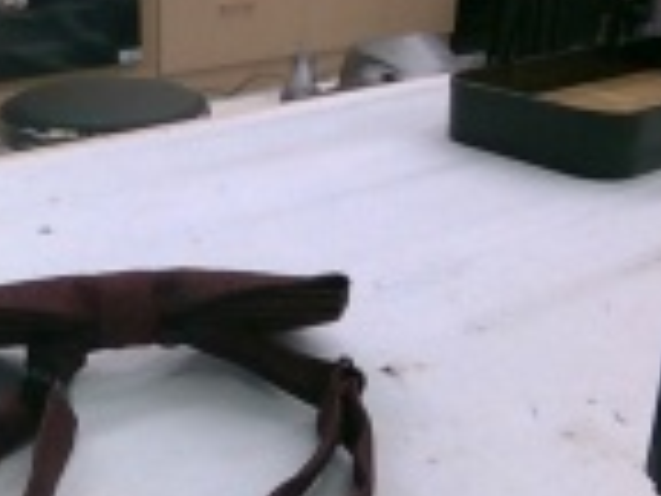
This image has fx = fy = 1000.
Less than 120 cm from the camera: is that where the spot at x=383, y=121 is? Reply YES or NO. YES.
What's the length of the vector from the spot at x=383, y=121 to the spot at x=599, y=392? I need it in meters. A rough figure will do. Estimated: 0.28 m.
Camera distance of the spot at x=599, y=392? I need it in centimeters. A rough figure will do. 28 cm or so.
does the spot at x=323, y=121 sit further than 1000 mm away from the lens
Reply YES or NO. NO.
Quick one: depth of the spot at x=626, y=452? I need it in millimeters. Somewhere near 253 mm.
